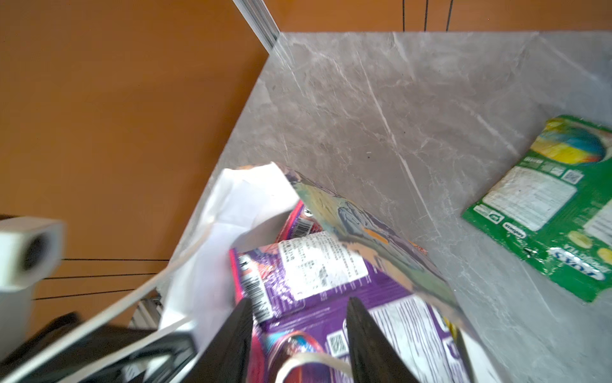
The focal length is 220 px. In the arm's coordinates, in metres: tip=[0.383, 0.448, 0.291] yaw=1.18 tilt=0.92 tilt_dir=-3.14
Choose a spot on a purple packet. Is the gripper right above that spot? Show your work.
Purple packet: at (315, 265)
Where the gripper would land: (344, 292)
Offset right in the picture ≈ -0.020 m
Offset up in the picture ≈ 0.019 m
Picture right, in the arm's axes = (cos(yaw), sin(yaw)) = (cos(1.18), sin(1.18)) = (0.381, 0.925)
Picture up, in the arm's axes = (-sin(yaw), cos(yaw)) = (-0.925, 0.381)
Move = offset right × picture right + offset up × picture up = -0.020 × (0.381, 0.925) + 0.019 × (-0.925, 0.381) = (-0.025, -0.011) m
Target = tip + move = (0.383, 0.448) + (-0.025, -0.011) = (0.358, 0.437) m
Distance to move = √((-0.025)² + (-0.011)²) = 0.027 m
Lined up (within 0.02 m)? 0.027 ≥ 0.02, so no
